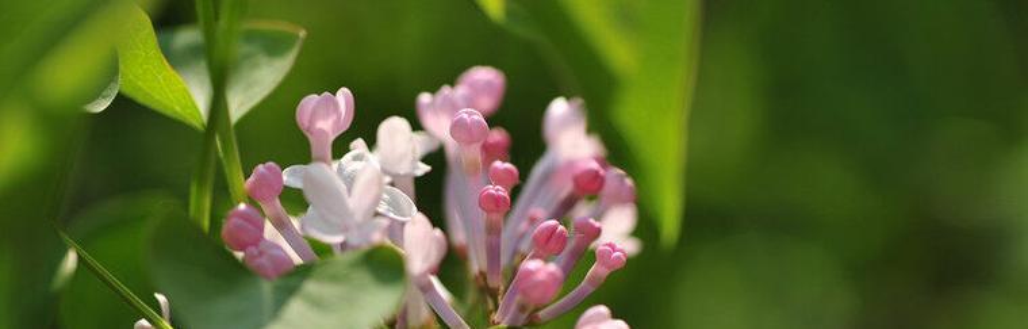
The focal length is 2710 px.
- Tell me the actual length of the slender flower tube at 470,180. A rough figure will do.
- 20 mm
- Can you estimate how far the green leaf at 249,62 is from the white petal at 325,202?
A. 118 mm
B. 73 mm
C. 45 mm
- C
- What does the white flower at 349,178 measure lengthwise? A rough figure will do.
- 14 mm
- Pick the nearer of the slender flower tube at 470,180 and the white flower at 349,178.
A. the slender flower tube
B. the white flower
- B
- Find the depth of the green leaf at 249,62.
A. 316 mm
B. 539 mm
- A
